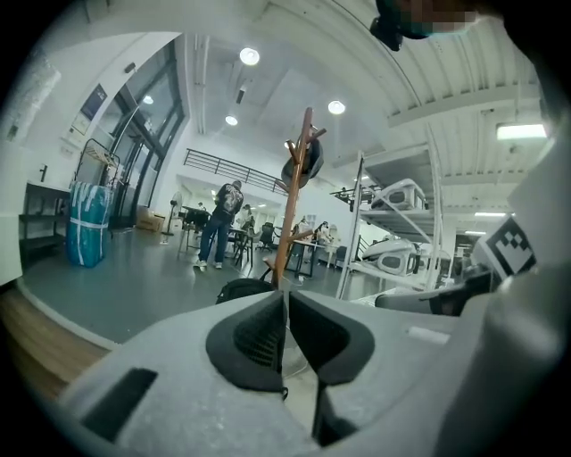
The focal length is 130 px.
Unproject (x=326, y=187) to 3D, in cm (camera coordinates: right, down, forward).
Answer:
(224.7, -205.4, 704.6)

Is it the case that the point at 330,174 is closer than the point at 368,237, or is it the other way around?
the point at 368,237

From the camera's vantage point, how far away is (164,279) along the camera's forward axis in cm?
127.9

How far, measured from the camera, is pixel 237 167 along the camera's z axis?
218.91 inches

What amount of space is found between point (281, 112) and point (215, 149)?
10.391 feet

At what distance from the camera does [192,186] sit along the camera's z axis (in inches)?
189.91

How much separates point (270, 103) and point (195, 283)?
549.8 cm

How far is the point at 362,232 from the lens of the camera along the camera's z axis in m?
4.434

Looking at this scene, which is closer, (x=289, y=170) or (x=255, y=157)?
(x=289, y=170)

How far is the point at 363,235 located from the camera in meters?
4.425

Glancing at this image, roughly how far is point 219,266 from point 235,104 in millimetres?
5222

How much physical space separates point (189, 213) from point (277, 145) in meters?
5.454

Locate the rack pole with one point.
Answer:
(292,214)

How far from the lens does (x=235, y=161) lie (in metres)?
5.484

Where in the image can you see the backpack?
(238, 288)

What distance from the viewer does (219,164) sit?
5162 millimetres

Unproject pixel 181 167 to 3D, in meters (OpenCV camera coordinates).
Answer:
(-4.220, -2.366, 4.432)

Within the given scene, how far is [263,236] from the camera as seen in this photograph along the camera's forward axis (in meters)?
5.052

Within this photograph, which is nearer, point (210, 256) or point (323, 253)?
point (210, 256)
